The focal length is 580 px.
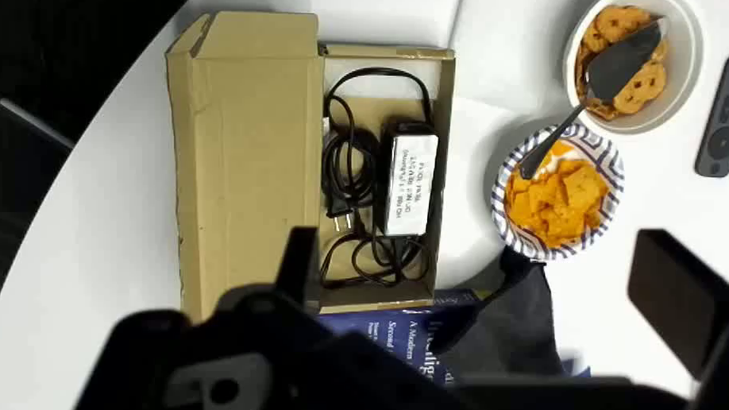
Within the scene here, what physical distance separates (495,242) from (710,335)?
527 mm

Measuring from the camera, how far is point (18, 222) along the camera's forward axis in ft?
4.312

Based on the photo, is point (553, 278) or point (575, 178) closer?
point (575, 178)

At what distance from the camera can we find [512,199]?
0.617 meters

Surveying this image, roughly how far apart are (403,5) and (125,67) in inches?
35.44

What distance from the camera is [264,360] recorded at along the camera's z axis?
0.350 ft

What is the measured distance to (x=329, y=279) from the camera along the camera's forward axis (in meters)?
0.618

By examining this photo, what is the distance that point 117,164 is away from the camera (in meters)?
0.539

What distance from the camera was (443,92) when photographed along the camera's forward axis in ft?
1.872

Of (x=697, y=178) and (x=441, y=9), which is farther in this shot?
(x=697, y=178)

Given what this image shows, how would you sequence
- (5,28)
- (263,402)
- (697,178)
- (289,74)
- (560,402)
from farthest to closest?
(5,28) > (697,178) > (289,74) > (263,402) > (560,402)

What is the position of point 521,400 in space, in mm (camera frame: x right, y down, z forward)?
(25, 31, 93)

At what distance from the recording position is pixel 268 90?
0.482 m

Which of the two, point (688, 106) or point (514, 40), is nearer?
point (514, 40)

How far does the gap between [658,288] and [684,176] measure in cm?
60.9

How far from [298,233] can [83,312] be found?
1.674 feet

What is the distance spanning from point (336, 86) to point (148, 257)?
0.250 m

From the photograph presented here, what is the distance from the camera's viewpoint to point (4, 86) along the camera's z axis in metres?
1.208

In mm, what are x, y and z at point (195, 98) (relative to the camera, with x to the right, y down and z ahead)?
(-128, -81, 440)

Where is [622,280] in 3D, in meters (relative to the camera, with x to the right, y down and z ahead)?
(0.309, 0.090, 0.703)

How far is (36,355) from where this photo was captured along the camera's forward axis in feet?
1.912

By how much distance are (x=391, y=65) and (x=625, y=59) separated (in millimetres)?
232

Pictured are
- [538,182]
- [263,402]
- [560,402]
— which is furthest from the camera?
[538,182]
